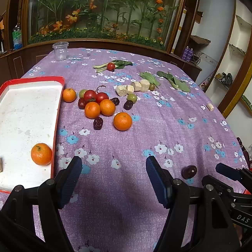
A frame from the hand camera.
[request] How far is the leafy stalk near (x=120, y=63) from me, looking through this camera (centimetres)? Answer in JSON.
[reply] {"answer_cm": 47.2}
[request] What's the range from the camera to the point at (x=165, y=58) (centimetres)? Answer in JSON.
[reply] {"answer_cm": 139.2}
[request] Q: distance between the leafy stalk near (x=120, y=63) and the point at (x=109, y=211) (centimetres)? Answer in JSON.
[reply] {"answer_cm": 51.5}
